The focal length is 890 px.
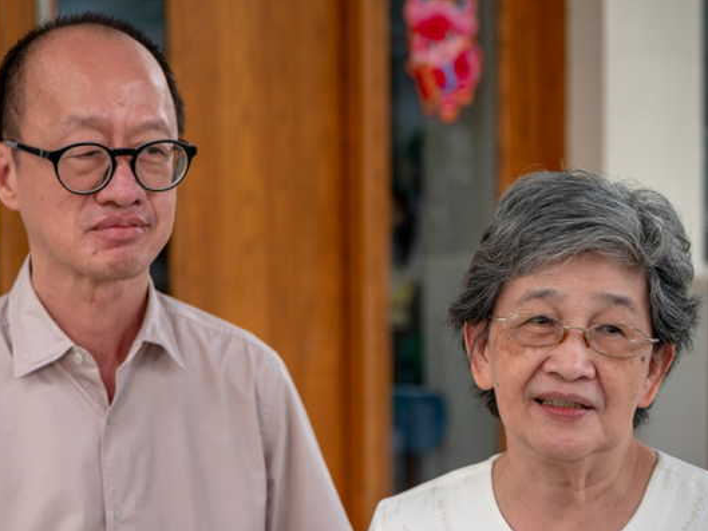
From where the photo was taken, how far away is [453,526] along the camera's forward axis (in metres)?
1.35

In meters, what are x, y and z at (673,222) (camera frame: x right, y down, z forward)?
(0.47, -0.06, 1.34)

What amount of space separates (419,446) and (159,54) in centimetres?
183

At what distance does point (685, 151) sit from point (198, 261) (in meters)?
1.70

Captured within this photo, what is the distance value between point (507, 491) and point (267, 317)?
1441mm

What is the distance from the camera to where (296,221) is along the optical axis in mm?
2731

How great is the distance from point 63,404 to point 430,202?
70.8 inches

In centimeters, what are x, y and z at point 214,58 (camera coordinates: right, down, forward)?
(-40, -60, 257)

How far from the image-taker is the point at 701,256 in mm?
3191

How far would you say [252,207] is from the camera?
2649 mm

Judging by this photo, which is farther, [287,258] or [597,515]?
[287,258]

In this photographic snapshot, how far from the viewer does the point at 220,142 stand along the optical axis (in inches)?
102

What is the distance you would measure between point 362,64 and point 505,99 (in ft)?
1.92

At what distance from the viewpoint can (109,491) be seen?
1373 mm

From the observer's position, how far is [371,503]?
2.81m

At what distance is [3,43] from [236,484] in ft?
4.43

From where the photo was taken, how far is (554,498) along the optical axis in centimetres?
131

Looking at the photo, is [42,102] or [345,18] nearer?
[42,102]

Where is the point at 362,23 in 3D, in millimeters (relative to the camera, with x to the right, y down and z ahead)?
(24, -743, 2765)

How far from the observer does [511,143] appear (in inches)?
122

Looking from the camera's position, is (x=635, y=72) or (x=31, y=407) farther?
(x=635, y=72)
